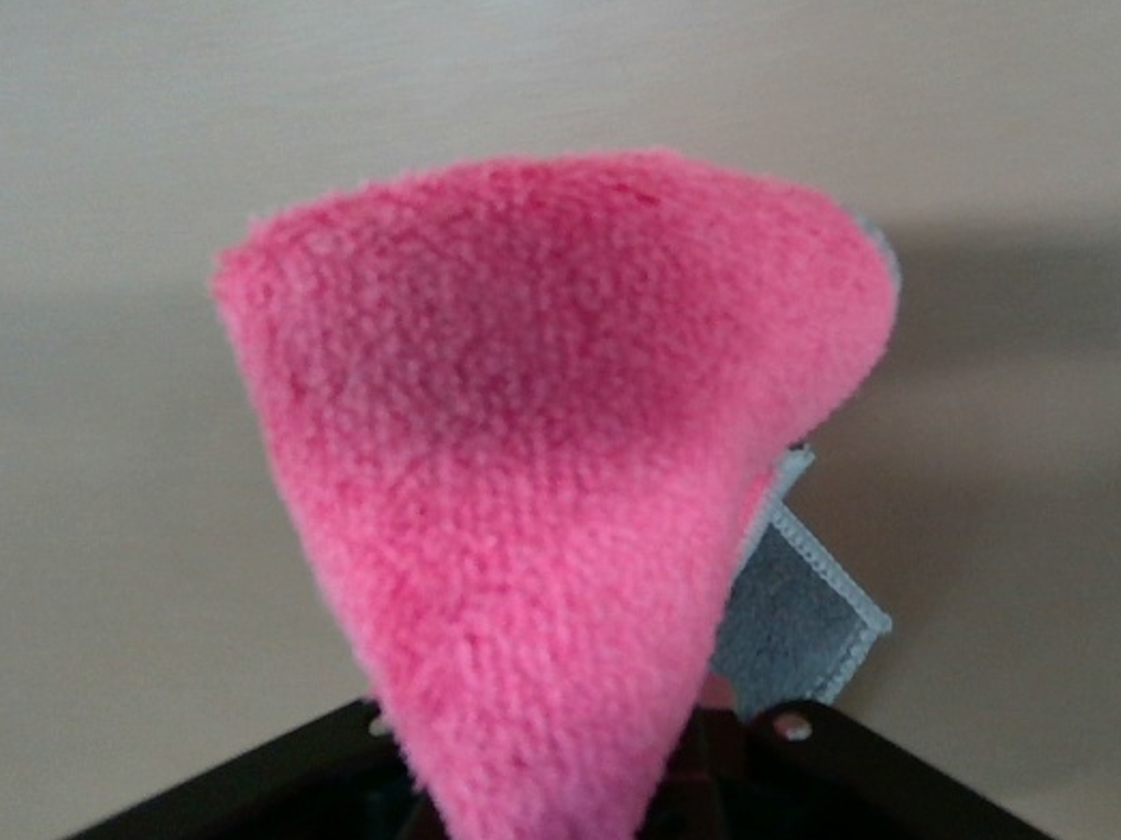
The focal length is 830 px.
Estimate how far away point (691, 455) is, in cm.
9.2
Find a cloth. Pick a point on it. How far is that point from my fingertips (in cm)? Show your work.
Where the fingertips would meet: at (619, 635), depth: about 16.4 cm
Cloth: at (551, 459), depth: about 8.7 cm
Ahead = object depth - fingertip depth = 8.7 - 16.4 = -7.7 cm
Right of the fingertips: about -0.2 cm
Down from the fingertips: about -4.7 cm
Total distance = sqrt(ahead^2 + right^2 + down^2) = sqrt((-7.7)^2 + (-0.2)^2 + (-4.7)^2) = 9.0 cm
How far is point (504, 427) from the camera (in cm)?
8.6
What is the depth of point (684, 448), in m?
0.09
